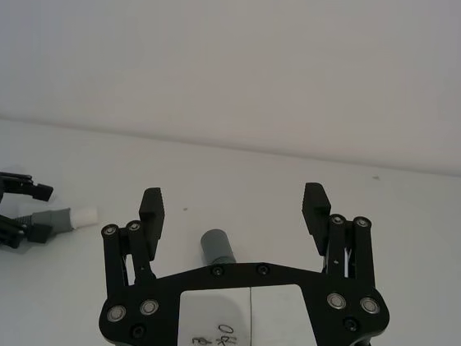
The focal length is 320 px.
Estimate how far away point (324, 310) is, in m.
0.104
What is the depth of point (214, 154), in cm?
47.4
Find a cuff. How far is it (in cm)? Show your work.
Position in the image: (218, 247)
Opposite edges: (202, 248), (230, 245)
Span in the image = sqrt((230 - 202)^2 + (248 - 245)^2) = 28 px
True span ≈ 2.7 cm
Depth = focal length * true span / span in the image = 320 * 2.7 / 28 = 30.9 cm
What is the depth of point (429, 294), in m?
0.298
